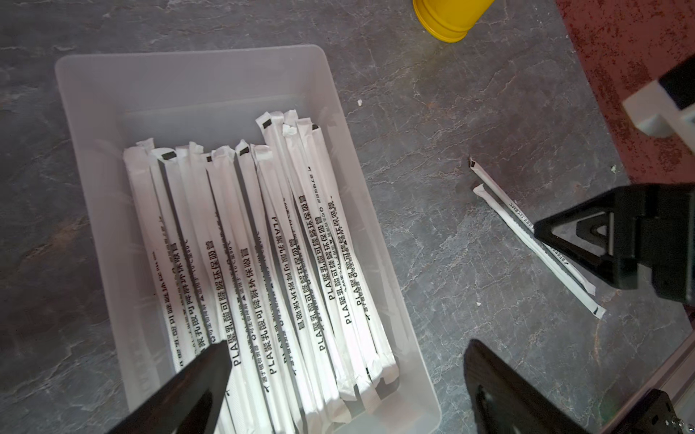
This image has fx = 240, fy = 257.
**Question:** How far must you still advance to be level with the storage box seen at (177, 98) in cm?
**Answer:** 16.1

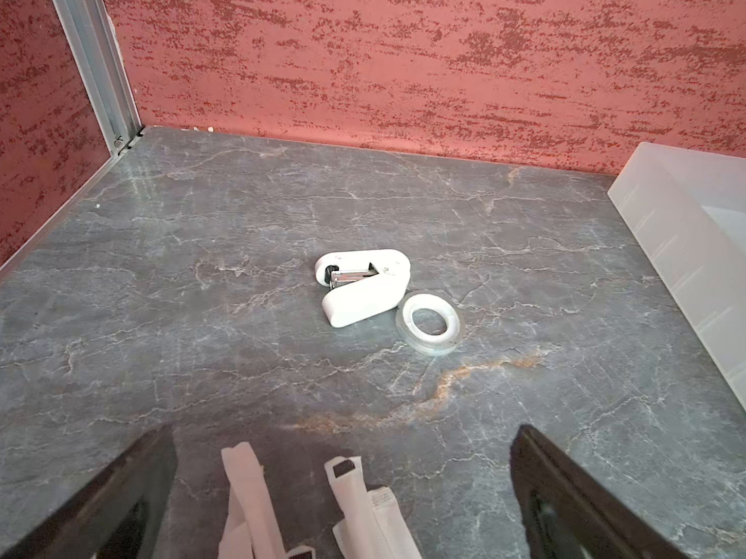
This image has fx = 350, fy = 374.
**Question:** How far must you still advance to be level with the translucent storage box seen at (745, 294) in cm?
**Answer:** 12.5

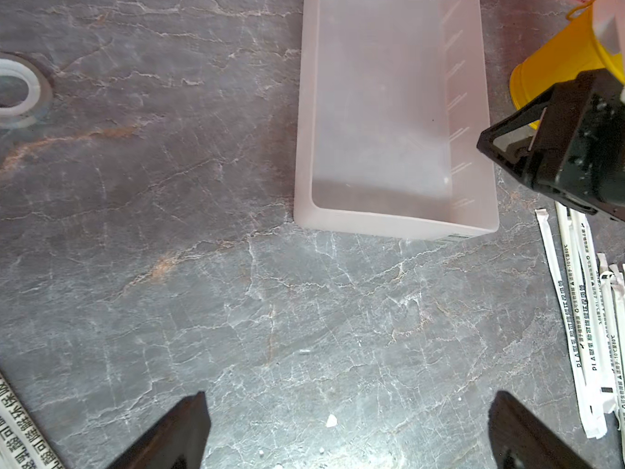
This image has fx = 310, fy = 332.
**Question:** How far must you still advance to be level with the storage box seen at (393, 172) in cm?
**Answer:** 23.8

